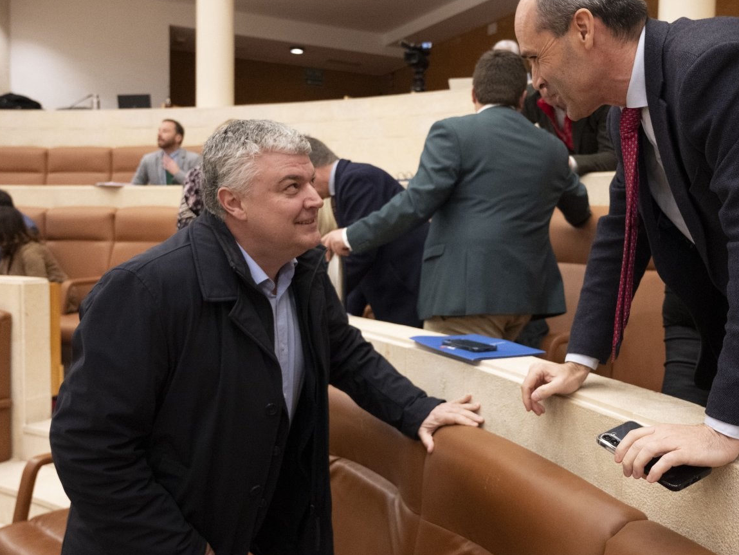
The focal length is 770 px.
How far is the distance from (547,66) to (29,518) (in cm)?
257

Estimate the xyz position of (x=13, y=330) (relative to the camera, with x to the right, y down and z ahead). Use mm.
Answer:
(-1564, 235, 3553)

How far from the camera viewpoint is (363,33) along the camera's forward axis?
1477cm

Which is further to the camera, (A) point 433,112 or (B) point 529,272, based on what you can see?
(A) point 433,112

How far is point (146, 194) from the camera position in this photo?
20.5 feet

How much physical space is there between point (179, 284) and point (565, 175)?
1373mm

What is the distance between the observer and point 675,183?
103 cm

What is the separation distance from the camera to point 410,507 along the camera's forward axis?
1.53 metres

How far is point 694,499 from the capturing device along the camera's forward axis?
1017 millimetres

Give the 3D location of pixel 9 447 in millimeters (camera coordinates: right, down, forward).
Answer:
(-1605, 762, 3607)

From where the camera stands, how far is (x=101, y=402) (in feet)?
4.36

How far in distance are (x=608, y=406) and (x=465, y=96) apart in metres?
6.52

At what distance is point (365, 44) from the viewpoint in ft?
48.6

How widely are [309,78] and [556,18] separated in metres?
15.6

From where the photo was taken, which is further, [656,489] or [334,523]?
[334,523]

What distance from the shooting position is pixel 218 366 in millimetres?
1415

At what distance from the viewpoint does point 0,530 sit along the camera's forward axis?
2.54m

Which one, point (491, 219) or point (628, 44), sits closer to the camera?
point (628, 44)

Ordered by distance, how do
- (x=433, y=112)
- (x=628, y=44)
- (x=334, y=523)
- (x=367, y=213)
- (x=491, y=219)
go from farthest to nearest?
(x=433, y=112) → (x=367, y=213) → (x=491, y=219) → (x=334, y=523) → (x=628, y=44)

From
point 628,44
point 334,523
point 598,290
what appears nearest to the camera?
point 628,44

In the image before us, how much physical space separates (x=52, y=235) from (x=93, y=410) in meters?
4.71

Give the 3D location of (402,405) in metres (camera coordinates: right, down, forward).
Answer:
(0.07, 0.26, 1.58)

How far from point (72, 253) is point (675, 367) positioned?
4696 mm
